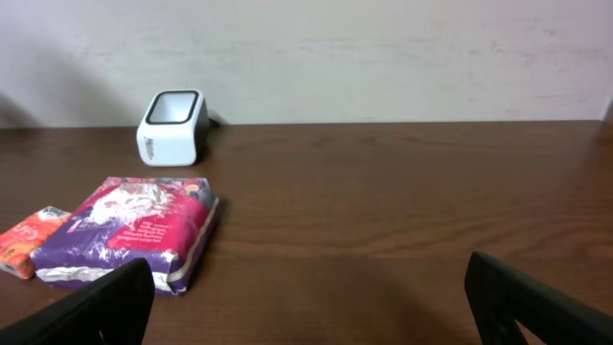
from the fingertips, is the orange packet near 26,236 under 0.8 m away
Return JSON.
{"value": true}
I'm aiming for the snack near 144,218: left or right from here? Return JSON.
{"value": "left"}
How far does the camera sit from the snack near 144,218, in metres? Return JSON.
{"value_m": 0.279}
